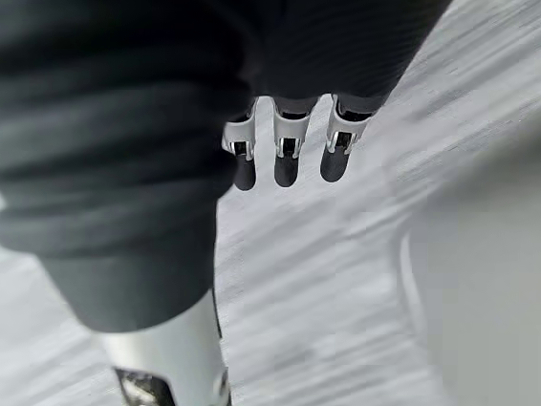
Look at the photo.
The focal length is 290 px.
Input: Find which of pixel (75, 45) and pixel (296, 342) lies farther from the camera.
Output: pixel (296, 342)
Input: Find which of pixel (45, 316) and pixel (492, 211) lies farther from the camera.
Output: pixel (45, 316)
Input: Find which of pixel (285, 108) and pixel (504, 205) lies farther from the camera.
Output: pixel (504, 205)
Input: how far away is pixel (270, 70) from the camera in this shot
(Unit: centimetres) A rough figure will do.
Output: 8
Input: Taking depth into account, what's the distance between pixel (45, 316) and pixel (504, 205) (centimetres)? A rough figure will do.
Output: 133
